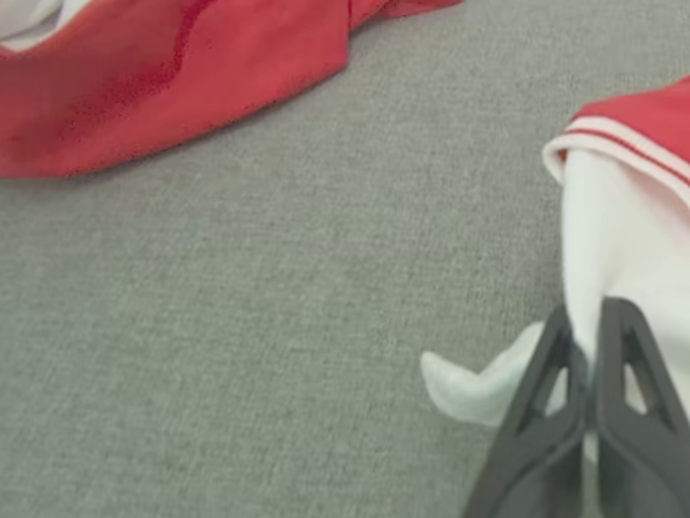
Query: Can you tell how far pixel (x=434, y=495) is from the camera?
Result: It's roughly 6.4 in from the lens.
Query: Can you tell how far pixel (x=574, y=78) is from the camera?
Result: It's roughly 10.5 in from the lens.
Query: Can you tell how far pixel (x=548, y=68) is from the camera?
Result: It's roughly 10.8 in from the lens.
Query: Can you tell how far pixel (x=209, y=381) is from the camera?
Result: It's roughly 7.8 in from the lens.
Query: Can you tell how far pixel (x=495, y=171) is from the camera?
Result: It's roughly 9.2 in from the lens.
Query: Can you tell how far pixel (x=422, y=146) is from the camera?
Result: It's roughly 9.9 in from the lens.
